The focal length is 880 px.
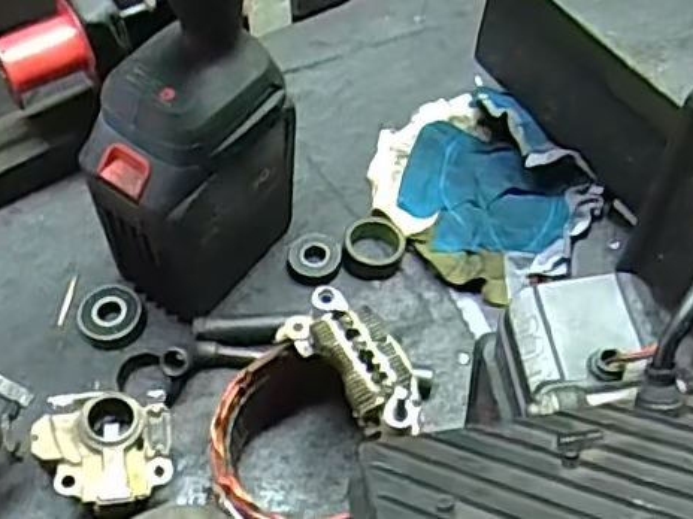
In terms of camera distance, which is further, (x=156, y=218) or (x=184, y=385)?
(x=184, y=385)

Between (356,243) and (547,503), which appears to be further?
(356,243)

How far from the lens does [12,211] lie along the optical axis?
2.025 feet

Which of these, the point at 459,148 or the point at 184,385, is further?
the point at 459,148

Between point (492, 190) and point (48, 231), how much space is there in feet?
1.02

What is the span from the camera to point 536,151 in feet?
1.94

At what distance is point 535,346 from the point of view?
0.37 m

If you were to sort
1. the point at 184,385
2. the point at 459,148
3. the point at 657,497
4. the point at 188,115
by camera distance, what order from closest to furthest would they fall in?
the point at 657,497
the point at 188,115
the point at 184,385
the point at 459,148

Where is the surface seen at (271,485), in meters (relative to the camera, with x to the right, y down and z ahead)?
(-0.044, 0.133, 0.519)

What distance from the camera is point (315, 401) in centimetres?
55.5

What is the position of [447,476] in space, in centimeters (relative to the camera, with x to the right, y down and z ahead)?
(3.3, 7.0, 28.8)

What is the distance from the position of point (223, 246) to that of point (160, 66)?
0.12 meters

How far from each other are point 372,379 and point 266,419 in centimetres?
12.4

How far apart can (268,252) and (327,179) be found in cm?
7.9

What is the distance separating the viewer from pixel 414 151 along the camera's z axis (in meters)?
0.65

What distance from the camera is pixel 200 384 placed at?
1.798ft

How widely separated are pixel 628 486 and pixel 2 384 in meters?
0.41

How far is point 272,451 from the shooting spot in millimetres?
531

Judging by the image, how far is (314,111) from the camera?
0.68m

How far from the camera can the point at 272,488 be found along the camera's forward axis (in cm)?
51.7

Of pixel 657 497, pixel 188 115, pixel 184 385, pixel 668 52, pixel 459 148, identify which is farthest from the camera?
pixel 459 148

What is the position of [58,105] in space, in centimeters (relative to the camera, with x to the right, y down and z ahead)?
(-19.8, -10.7, 60.2)

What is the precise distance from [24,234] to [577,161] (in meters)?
0.38
